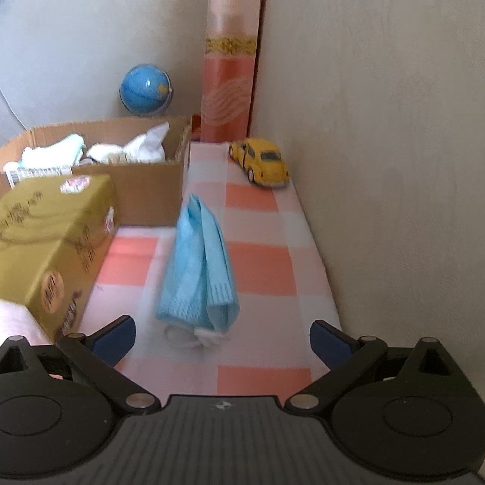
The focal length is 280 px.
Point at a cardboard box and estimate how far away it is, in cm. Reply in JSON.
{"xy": [37, 251], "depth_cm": 12.7}
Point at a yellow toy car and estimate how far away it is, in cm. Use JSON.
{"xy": [258, 157], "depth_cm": 31.2}
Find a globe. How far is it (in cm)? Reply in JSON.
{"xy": [146, 90], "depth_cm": 85.4}
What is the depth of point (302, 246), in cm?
24.3
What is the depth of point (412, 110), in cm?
11.1
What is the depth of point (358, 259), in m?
0.17
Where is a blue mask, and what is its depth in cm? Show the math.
Pixel: (198, 270)
Opposite edges: (167, 262), (233, 278)
Size in the image = √((233 - 167)² + (278 - 262)²) = 68 px
Physical size ≈ 3.6 cm
Depth = focal length × physical size / size in the image = 280 × 3.6 / 68 = 14.8 cm
